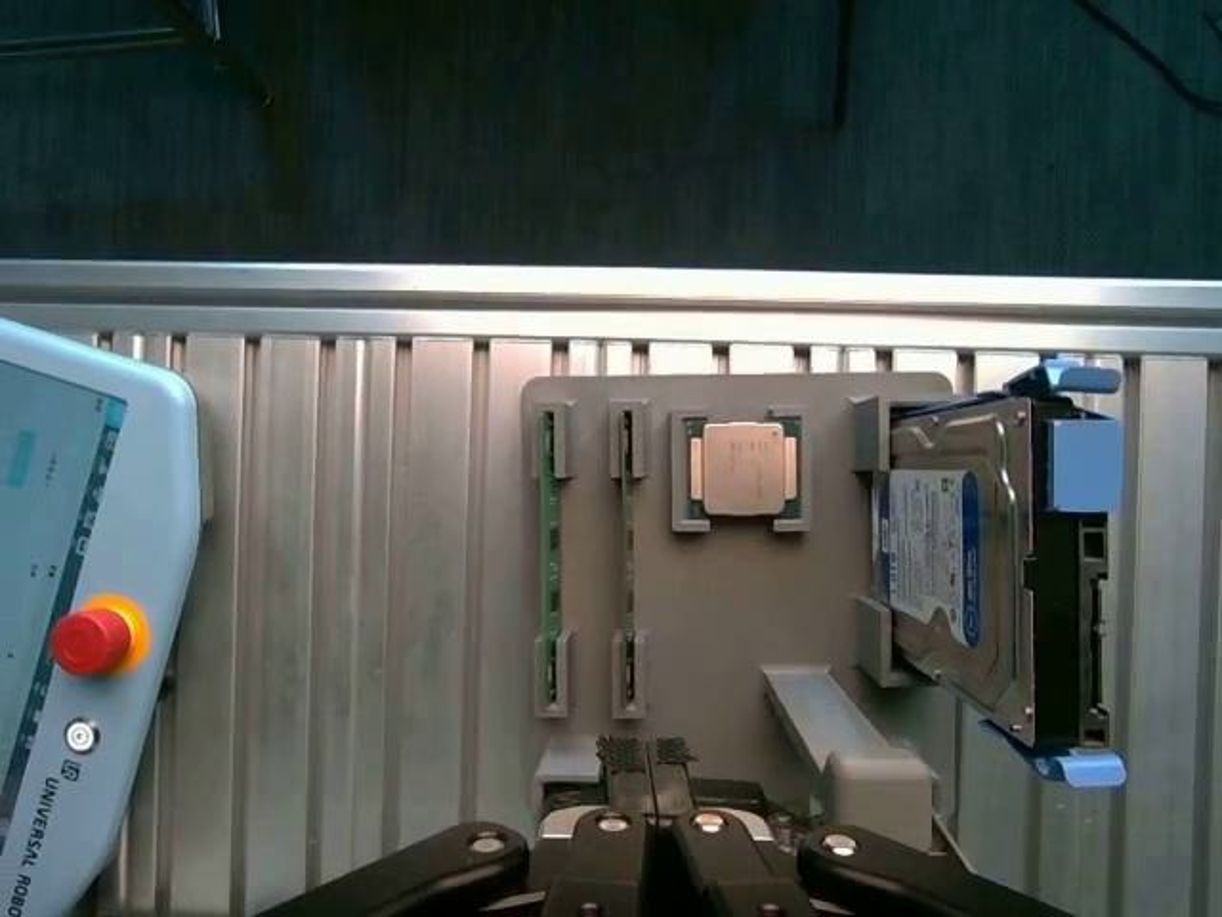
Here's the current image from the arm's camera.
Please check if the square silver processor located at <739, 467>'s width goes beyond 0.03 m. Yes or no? Yes.
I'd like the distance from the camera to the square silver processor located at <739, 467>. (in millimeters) I'd estimate 351 mm.
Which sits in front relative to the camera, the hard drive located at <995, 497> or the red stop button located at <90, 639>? Closer: the hard drive
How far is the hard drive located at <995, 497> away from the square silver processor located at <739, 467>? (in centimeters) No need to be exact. Close to 13 cm.
